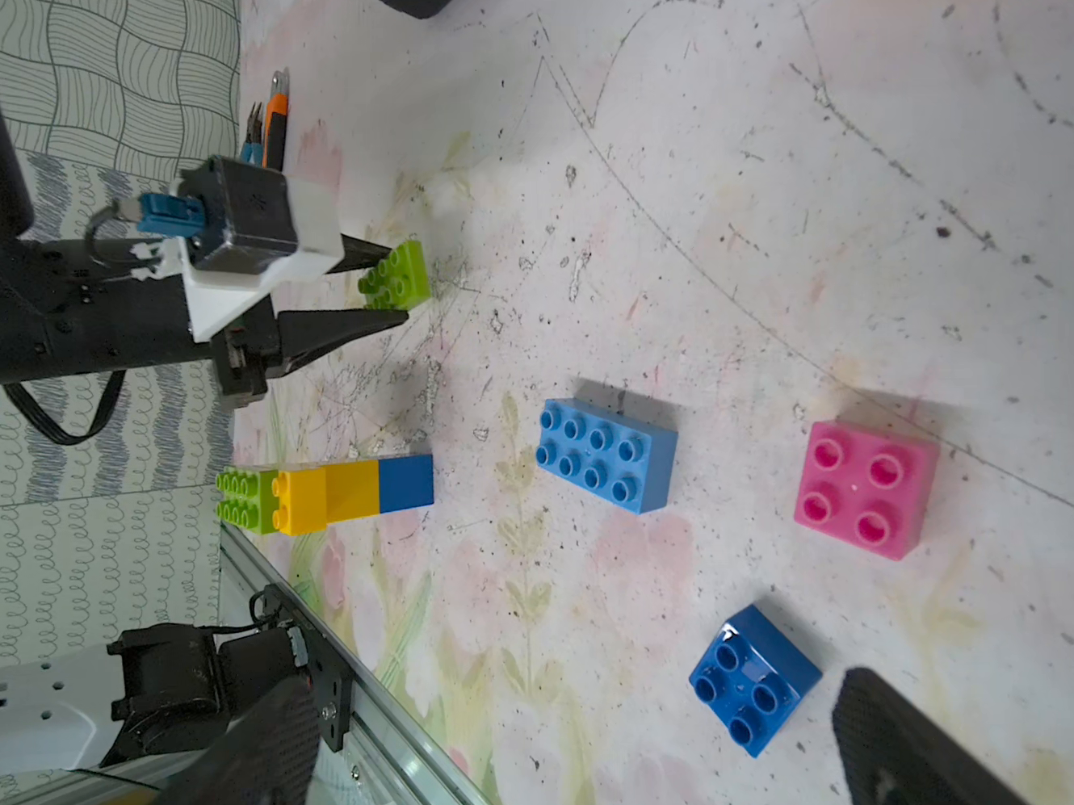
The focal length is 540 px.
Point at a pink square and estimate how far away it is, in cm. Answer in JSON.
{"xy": [864, 489], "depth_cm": 16.2}
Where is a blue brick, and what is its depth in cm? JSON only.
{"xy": [751, 677], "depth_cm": 18.9}
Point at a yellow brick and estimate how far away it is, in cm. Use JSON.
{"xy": [299, 489], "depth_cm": 29.0}
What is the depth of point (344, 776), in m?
0.457
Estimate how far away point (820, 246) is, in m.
0.189
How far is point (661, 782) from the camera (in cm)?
23.8
